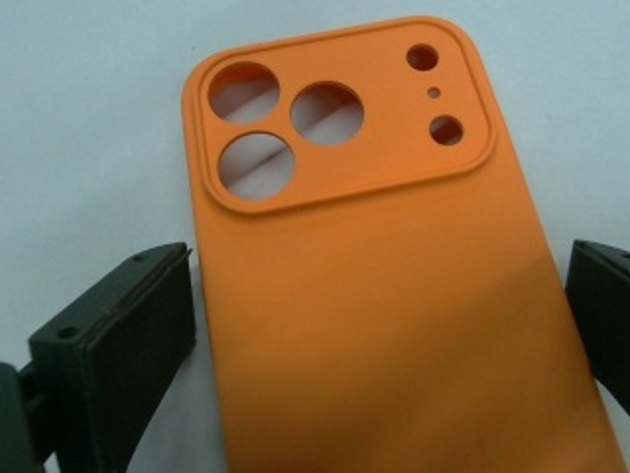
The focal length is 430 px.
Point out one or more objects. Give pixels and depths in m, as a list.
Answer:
- case (378, 276): 0.090 m

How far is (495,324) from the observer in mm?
86

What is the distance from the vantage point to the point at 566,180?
107 millimetres

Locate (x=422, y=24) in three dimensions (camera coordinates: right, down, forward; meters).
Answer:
(0.027, -0.053, 0.105)

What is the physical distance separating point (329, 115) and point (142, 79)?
5.4 cm

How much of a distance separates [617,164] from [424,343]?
0.247 feet

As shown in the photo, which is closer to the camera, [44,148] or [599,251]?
[599,251]

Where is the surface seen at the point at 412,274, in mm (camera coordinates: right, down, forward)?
(21, 8, 90)

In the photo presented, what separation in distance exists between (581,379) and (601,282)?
1.9cm

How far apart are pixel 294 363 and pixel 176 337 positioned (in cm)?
2.2

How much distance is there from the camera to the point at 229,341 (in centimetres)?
8.7

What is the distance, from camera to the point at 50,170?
0.114 metres

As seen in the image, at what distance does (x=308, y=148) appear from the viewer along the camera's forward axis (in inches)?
3.84

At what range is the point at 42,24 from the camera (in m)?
0.127

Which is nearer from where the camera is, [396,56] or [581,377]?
[581,377]

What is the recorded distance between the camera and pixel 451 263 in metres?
0.090

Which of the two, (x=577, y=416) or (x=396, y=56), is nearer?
(x=577, y=416)

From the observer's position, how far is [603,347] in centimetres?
7.4
